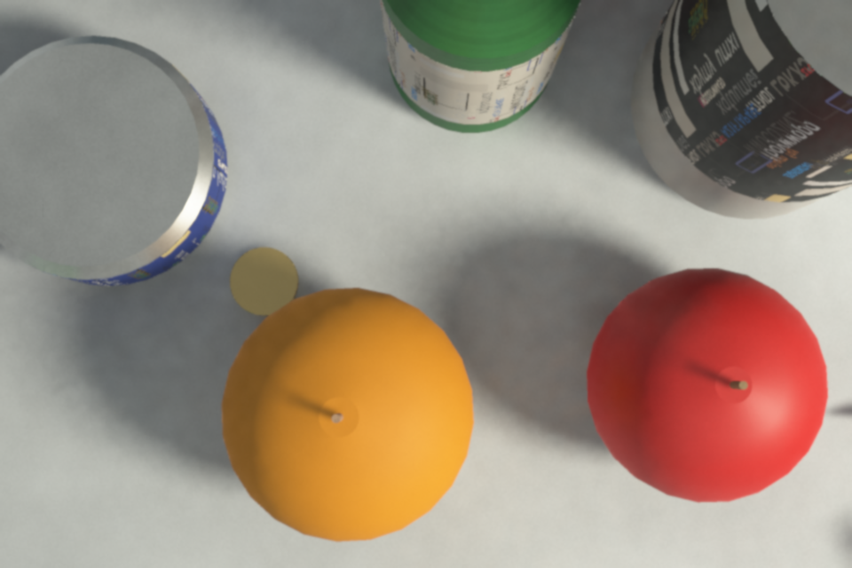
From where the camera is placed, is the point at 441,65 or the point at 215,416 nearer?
the point at 441,65

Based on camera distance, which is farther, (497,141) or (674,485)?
(497,141)

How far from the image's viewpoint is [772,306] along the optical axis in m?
0.341

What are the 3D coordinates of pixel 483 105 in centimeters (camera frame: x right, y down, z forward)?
(1.9, -6.0, 36.4)

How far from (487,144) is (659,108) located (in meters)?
0.070

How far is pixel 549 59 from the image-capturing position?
345 millimetres

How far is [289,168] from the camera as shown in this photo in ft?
1.332

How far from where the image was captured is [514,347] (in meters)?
0.400

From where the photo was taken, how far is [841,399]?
15.67 inches

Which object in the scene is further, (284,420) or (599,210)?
(599,210)

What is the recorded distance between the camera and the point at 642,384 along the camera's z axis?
336 mm

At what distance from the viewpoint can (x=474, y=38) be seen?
12.01 inches

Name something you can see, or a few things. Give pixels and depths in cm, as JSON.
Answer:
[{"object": "coin", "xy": [264, 280], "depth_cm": 40.0}]

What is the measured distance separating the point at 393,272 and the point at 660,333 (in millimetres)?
109

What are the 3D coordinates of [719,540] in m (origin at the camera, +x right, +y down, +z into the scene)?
(0.106, 0.092, 0.394)

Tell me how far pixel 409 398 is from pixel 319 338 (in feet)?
0.108

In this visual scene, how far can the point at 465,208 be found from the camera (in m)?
0.404

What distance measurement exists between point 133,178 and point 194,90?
3.7 cm
